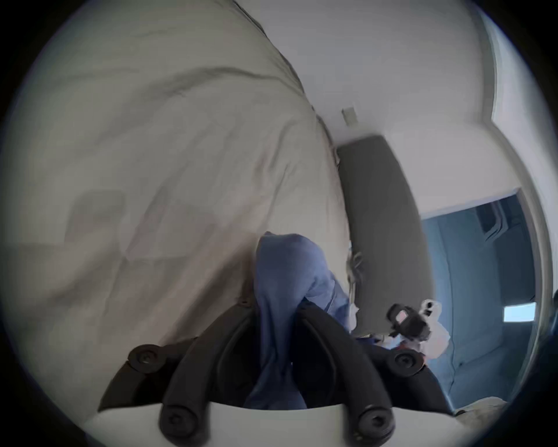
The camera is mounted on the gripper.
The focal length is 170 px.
Which object has the greater depth, the spot at (295, 151) or the spot at (186, 147)? Answer in a sentence.
The farther one is the spot at (295, 151).

Compared with the spot at (317, 328), is the spot at (357, 111) closer to the camera?
no

what is distance of the spot at (361, 159) to the camera
Answer in a sentence.
The camera is 1182 millimetres from the spot at (361, 159).

Tell me how far into the scene the spot at (176, 202) sits, measured from the camera. Answer in a sentence.
Its depth is about 110 millimetres.

How far into the scene is the spot at (314, 113), counting from the camera? Answer in a sentence.
It's roughly 904 millimetres from the lens.

Distance from the spot at (186, 147) to the spot at (176, 202)? Tell me briefly.
Close to 51 millimetres.

